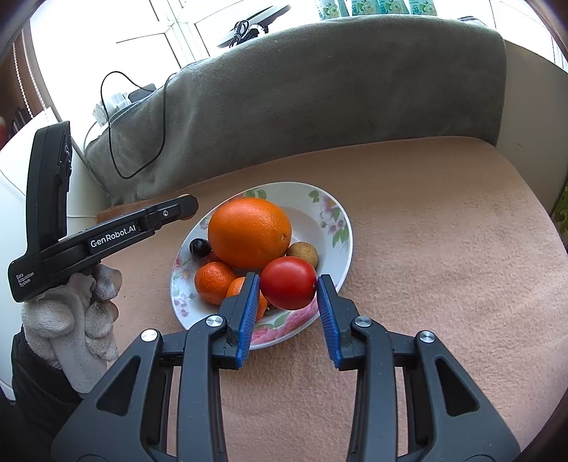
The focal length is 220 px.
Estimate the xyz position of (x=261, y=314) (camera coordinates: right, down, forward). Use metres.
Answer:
(-0.018, 0.066, 0.150)

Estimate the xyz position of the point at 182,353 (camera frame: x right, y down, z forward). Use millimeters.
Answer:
(-37, 46, 62)

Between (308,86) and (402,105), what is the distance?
0.121 m

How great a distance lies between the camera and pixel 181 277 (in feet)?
0.657

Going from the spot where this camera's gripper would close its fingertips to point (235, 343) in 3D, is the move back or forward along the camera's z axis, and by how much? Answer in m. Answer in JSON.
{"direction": "back", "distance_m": 0.059}

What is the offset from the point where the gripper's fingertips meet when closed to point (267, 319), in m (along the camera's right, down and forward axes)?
(-0.015, 0.035, 0.025)

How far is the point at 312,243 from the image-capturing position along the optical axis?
19.4 cm

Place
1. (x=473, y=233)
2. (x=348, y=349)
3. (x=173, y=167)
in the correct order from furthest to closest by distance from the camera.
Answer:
(x=173, y=167)
(x=473, y=233)
(x=348, y=349)

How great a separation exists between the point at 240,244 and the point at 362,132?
21.5 cm

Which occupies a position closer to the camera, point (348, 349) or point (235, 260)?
point (348, 349)

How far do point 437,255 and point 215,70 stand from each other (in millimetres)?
311

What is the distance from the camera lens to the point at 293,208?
0.740ft

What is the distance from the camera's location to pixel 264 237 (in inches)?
6.47

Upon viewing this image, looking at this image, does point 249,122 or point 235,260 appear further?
point 249,122

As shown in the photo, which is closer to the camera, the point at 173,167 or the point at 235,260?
the point at 235,260

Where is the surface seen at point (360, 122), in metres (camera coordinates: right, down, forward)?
(0.096, -0.132, 0.248)

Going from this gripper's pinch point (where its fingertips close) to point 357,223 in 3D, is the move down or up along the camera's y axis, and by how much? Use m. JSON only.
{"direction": "up", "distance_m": 0.038}

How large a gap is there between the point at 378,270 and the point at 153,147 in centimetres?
36.7

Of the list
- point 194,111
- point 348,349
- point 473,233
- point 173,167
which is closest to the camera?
point 348,349

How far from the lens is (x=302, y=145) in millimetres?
284

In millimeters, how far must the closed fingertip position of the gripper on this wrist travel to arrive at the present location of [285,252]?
52

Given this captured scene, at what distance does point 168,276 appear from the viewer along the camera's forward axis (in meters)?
0.244

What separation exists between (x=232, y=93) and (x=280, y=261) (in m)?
0.217

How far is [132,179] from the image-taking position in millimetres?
382

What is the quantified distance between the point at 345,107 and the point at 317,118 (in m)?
0.039

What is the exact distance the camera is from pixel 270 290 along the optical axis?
0.379 ft

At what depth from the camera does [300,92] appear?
0.225m
